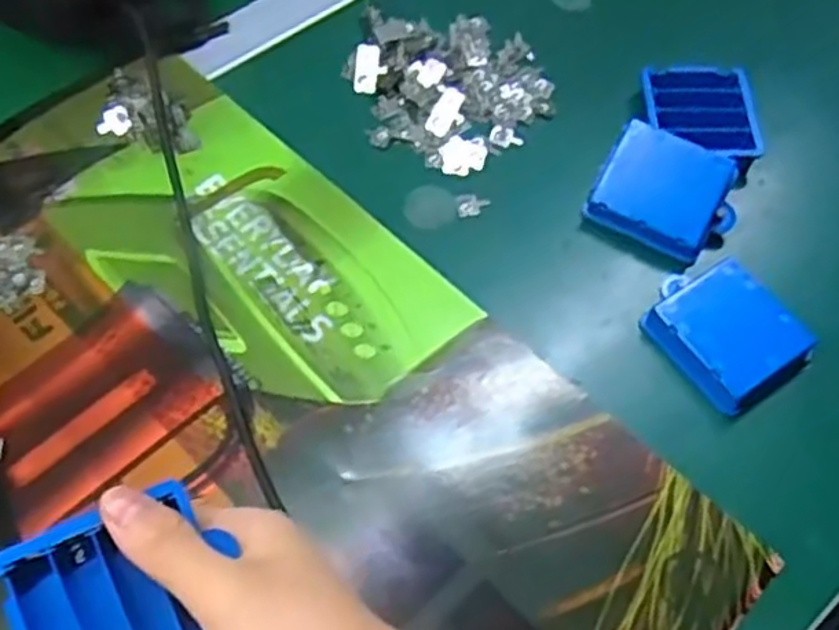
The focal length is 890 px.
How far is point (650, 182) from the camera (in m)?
0.489
